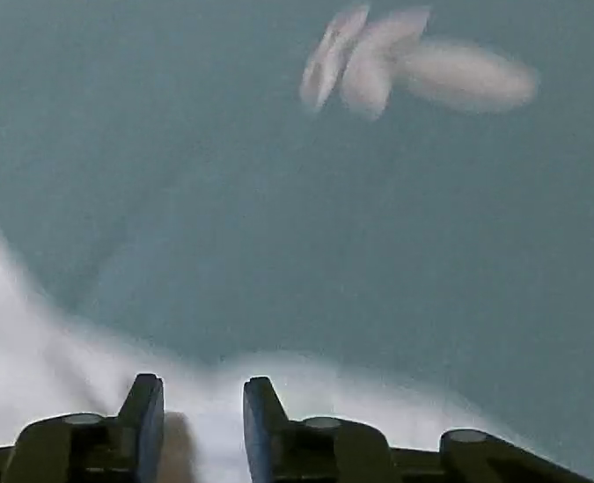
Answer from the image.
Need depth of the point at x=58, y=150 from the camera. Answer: ~30.3 cm.
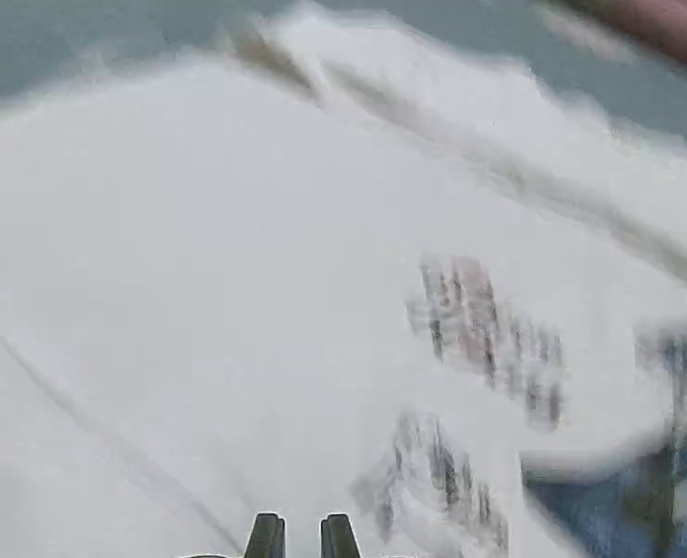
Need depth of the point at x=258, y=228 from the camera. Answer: ~30.8 cm.
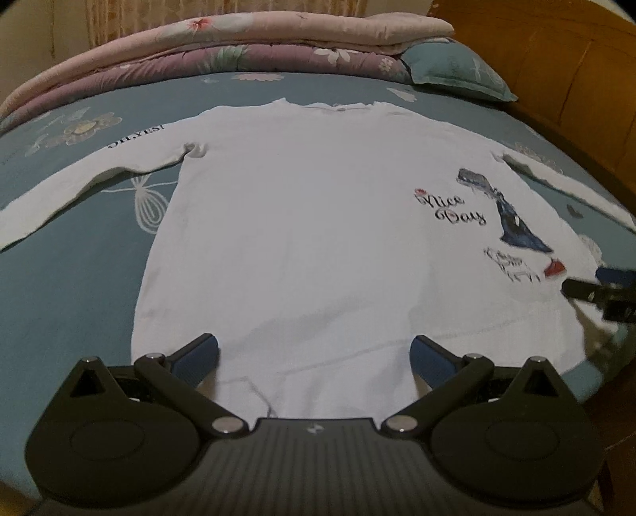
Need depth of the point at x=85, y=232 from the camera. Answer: ~19.9 cm.
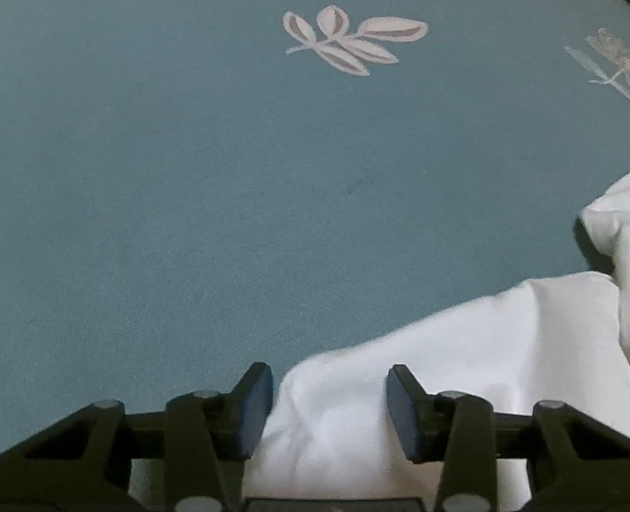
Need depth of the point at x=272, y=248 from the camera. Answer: ~19.2 cm.
